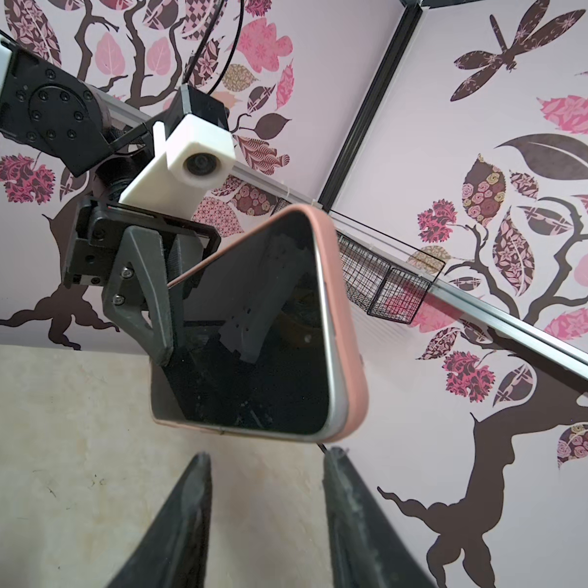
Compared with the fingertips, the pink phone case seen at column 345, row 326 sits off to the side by 0.9in to the right.
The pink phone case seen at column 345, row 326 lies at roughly 3.9in from the camera.
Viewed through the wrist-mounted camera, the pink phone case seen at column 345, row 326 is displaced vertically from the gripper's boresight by 1.3in up.
